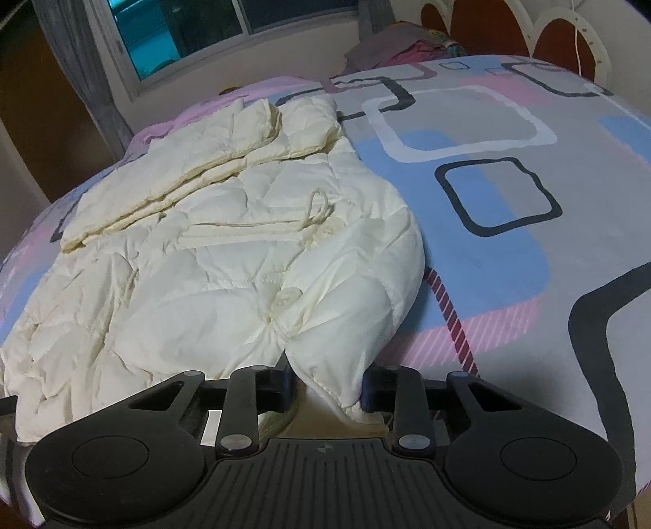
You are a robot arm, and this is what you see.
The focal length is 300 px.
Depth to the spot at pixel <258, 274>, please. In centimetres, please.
19.6 cm
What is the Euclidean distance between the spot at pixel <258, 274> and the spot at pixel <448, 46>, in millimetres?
1555 mm
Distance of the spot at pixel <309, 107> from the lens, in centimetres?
36.8 cm
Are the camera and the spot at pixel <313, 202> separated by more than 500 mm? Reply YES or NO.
NO
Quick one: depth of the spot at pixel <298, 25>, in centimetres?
141.1 cm
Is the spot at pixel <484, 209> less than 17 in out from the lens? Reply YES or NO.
YES
